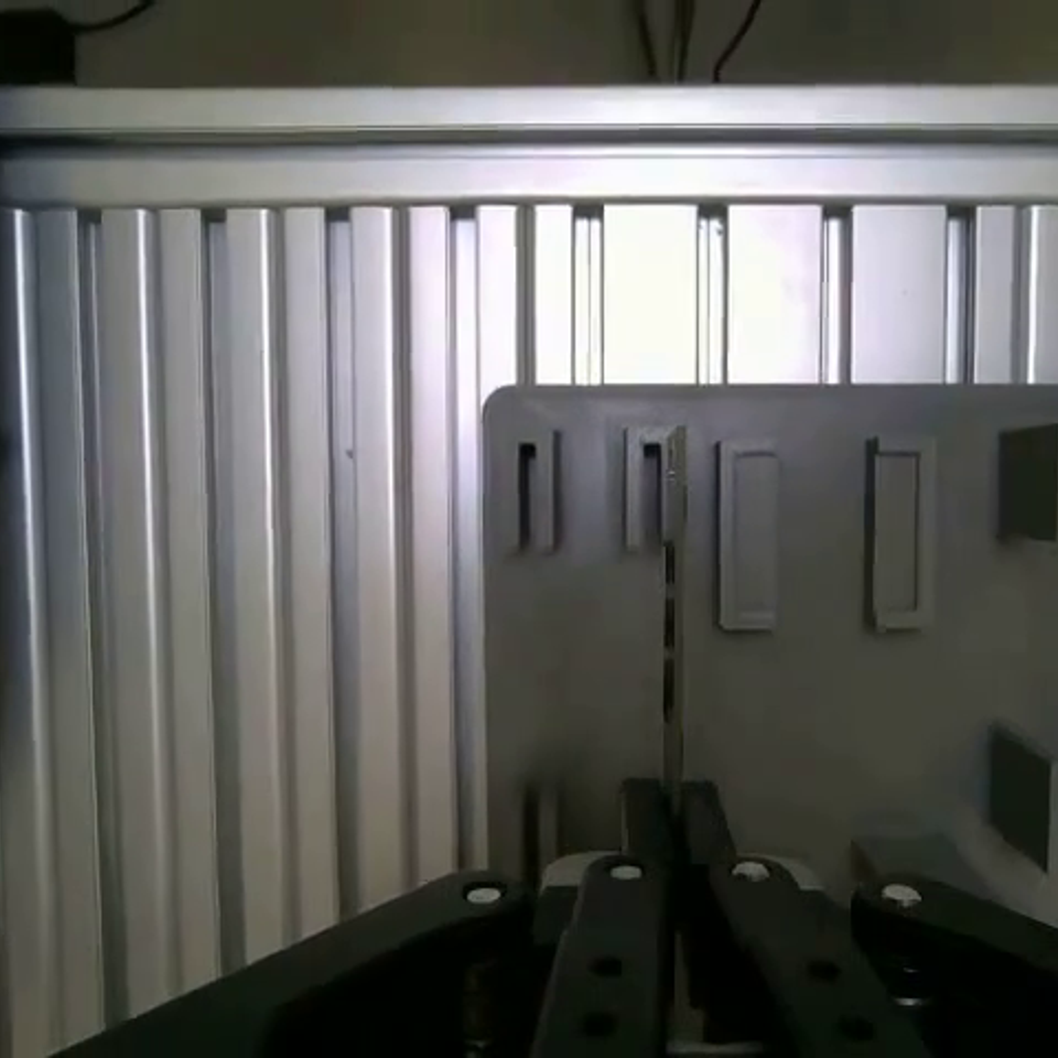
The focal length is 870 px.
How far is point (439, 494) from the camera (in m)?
0.280
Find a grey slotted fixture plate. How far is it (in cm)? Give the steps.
Pixel: (880, 618)
Endpoints: (837, 389), (837, 887)
Apparent size = 887 − 389 = 498 px
Real size ≈ 15.8 cm
Distance from the camera = focal length × real size / apparent size = 870 × 15.8 / 498 = 27.6 cm
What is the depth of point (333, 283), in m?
0.279
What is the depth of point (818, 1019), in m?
0.076
